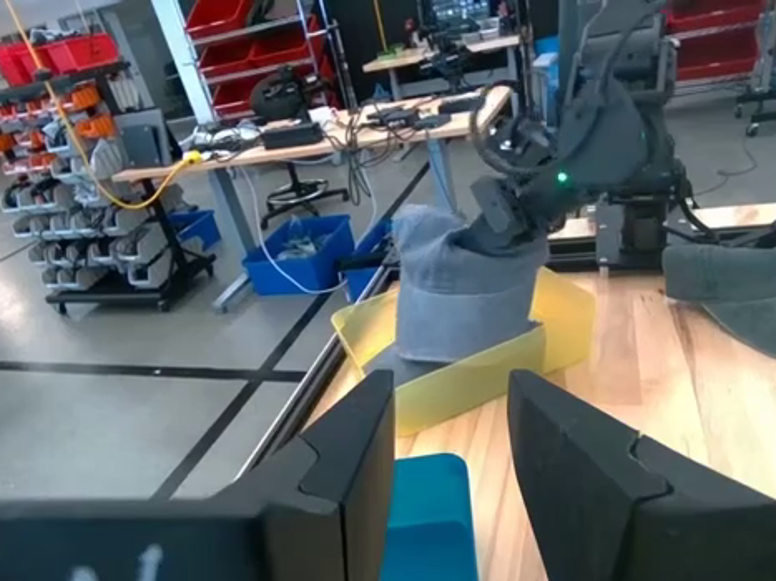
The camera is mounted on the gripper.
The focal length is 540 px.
forward gap from the gripper tips along the gripper's axis to the yellow bin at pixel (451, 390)	373 millimetres.
